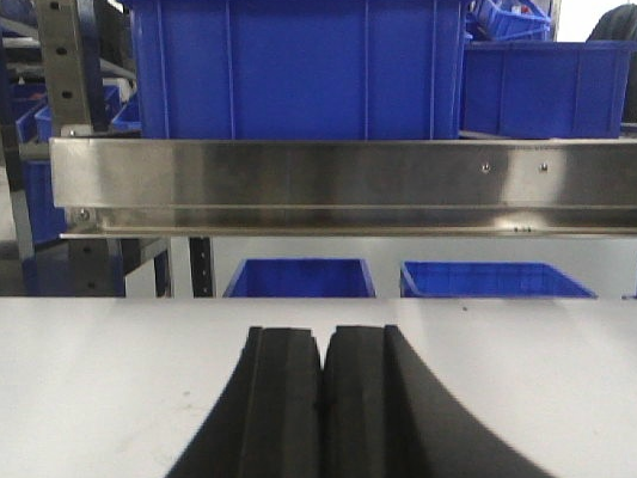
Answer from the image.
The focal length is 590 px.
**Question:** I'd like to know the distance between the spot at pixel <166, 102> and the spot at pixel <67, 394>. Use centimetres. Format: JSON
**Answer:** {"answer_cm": 28.4}

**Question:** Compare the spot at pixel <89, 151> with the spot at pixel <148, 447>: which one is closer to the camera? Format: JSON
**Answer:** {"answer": "spot at pixel <148, 447>"}

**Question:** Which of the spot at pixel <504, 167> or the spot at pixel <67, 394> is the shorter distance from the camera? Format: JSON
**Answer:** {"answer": "spot at pixel <67, 394>"}

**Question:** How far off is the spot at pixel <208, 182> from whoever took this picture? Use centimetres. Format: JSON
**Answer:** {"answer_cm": 59.4}

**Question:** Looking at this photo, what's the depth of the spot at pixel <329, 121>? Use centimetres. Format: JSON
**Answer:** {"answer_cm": 59.3}

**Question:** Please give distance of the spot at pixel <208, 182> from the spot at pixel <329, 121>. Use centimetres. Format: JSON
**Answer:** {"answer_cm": 13.6}

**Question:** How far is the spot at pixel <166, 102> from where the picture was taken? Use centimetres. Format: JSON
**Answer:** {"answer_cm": 58.6}

